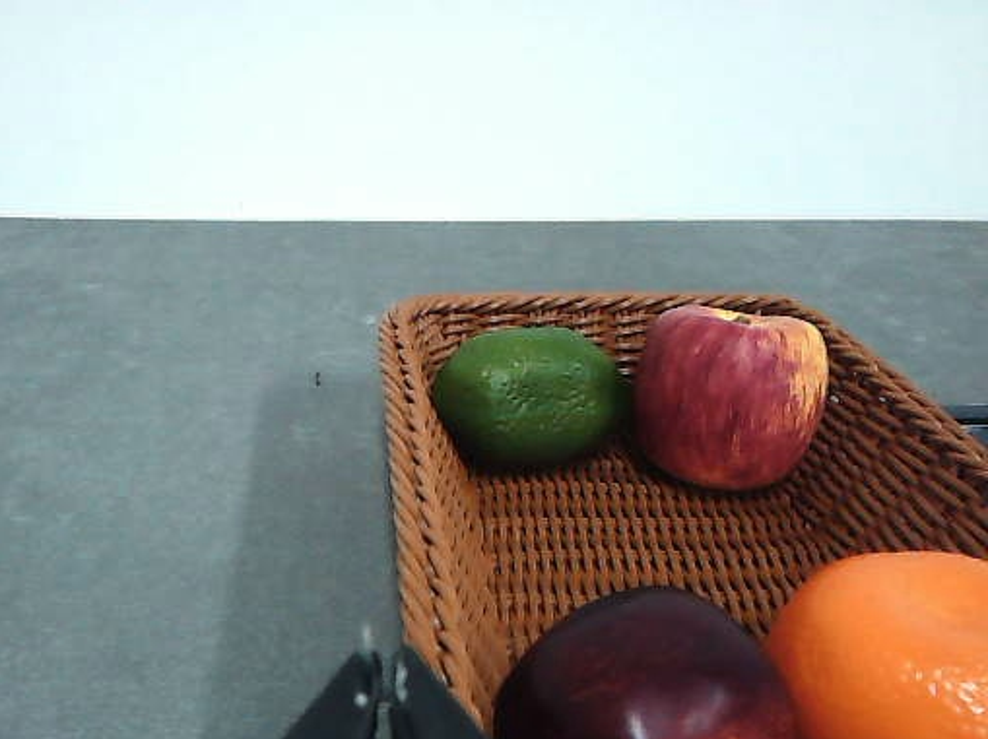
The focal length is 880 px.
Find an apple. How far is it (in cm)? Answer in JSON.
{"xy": [730, 394], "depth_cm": 32.6}
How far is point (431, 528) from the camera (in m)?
0.250
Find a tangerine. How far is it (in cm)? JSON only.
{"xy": [891, 687], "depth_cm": 20.5}
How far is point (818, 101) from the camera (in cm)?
69.1
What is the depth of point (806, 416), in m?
0.332
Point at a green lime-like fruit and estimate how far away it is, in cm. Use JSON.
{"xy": [526, 398], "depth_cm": 34.6}
